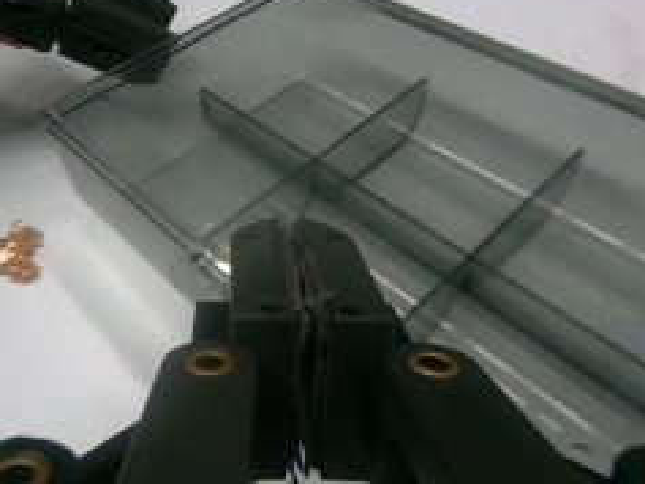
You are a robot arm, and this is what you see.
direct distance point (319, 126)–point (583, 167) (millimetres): 97
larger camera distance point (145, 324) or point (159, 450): point (145, 324)
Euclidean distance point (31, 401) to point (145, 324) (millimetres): 42
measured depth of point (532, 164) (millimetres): 222
